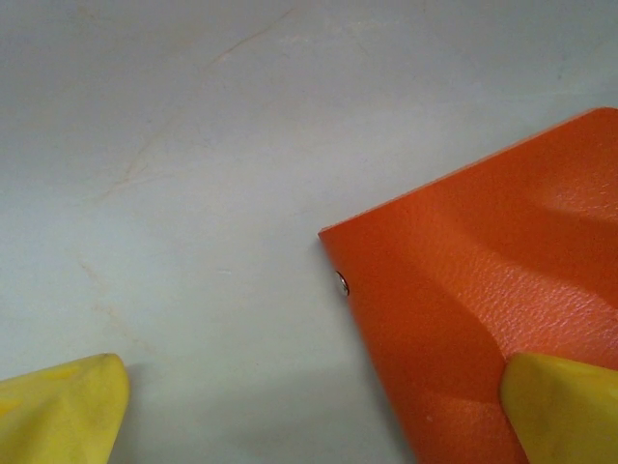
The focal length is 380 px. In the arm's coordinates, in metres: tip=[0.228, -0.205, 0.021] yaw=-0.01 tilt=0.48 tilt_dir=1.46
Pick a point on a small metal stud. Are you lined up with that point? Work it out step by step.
Small metal stud: at (343, 283)
Spot straight below the gripper: (314, 362)
Offset right in the picture ≈ 0.008 m
Offset up in the picture ≈ 0.022 m
Picture right, in the arm's axes = (cos(yaw), sin(yaw)) = (cos(-0.01), sin(-0.01)) = (1.000, -0.010)
Picture up, in the arm's axes = (-sin(yaw), cos(yaw)) = (0.010, 1.000)
Move = offset right × picture right + offset up × picture up = 0.008 × (1.000, -0.010) + 0.022 × (0.010, 1.000) = (0.008, 0.022) m
Goal = tip + move = (0.228, -0.205) + (0.008, 0.022) = (0.236, -0.183) m
Distance to move = √(0.008² + 0.022²) = 0.023 m
Lined up (within 0.02 m)? 0.023 ≥ 0.02, so no
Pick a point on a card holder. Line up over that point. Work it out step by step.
Card holder: at (483, 281)
Spot straight below the gripper: (314, 362)
Offset right in the picture ≈ 0.040 m
Offset up in the picture ≈ 0.022 m
Picture right, in the arm's axes = (cos(yaw), sin(yaw)) = (cos(-0.01), sin(-0.01)) = (1.000, -0.010)
Picture up, in the arm's axes = (-sin(yaw), cos(yaw)) = (0.010, 1.000)
Move = offset right × picture right + offset up × picture up = 0.040 × (1.000, -0.010) + 0.022 × (0.010, 1.000) = (0.040, 0.022) m
Goal = tip + move = (0.228, -0.205) + (0.040, 0.022) = (0.268, -0.183) m
Distance to move = √(0.040² + 0.022²) = 0.046 m
Lined up already (within 0.02 m)? 0.046 ≥ 0.02, so no
